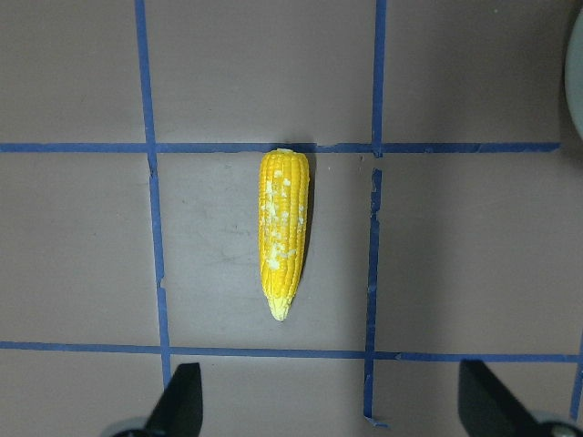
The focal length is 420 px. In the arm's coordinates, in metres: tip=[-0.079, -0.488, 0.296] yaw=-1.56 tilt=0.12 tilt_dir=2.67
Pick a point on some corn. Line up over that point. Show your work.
Corn: at (284, 170)
Going straight down, the gripper lands at: (321, 213)
Error right in the picture ≈ -0.035 m
Error up in the picture ≈ 0.051 m
Picture right, in the arm's axes = (cos(yaw), sin(yaw)) = (cos(-1.56), sin(-1.56)) = (0.011, -1.000)
Picture up, in the arm's axes = (-sin(yaw), cos(yaw)) = (1.000, 0.011)
Move = error right × picture right + error up × picture up = -0.035 × (0.011, -1.000) + 0.051 × (1.000, 0.011) = (0.051, 0.036) m
Target = tip + move = (-0.079, -0.488) + (0.051, 0.036) = (-0.028, -0.452) m
Distance to move = √(0.051² + 0.036²) = 0.062 m
Lined up to begin with (within 0.02 m)? 0.062 ≥ 0.02, so no
